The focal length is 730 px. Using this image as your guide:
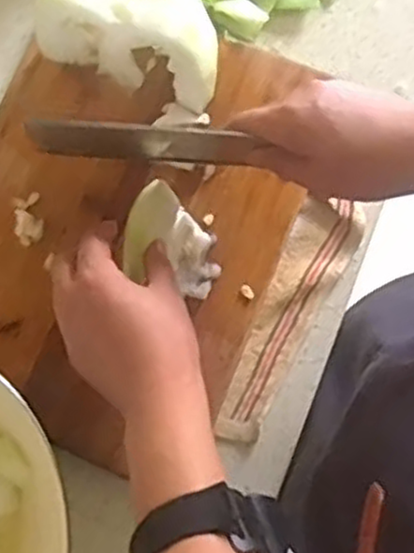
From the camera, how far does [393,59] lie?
2.205 feet

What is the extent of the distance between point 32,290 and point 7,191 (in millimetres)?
89

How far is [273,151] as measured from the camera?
50.9cm

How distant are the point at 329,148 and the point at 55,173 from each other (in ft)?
0.833

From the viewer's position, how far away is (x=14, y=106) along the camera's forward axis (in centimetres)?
63.2

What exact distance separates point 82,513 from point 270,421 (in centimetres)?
16.9

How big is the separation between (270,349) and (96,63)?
287 millimetres

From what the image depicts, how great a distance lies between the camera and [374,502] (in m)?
0.417

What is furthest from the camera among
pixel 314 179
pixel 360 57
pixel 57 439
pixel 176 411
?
pixel 360 57

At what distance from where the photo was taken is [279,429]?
62.3cm

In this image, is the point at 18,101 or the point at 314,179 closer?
the point at 314,179

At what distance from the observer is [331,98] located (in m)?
0.475

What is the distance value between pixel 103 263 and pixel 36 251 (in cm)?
13.0

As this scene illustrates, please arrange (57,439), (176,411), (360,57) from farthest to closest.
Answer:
(360,57) > (57,439) > (176,411)

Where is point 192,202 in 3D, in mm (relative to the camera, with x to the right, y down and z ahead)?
(-13, -63, 623)

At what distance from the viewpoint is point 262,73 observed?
635mm

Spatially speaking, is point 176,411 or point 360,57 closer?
point 176,411

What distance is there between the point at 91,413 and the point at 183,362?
0.156 metres

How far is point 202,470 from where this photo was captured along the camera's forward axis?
419mm

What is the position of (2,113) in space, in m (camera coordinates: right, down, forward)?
(-0.183, -0.145, 0.631)

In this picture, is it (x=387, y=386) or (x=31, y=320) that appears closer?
(x=387, y=386)

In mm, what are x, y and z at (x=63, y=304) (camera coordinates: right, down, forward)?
(-99, 19, 505)

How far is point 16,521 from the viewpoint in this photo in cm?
59.3
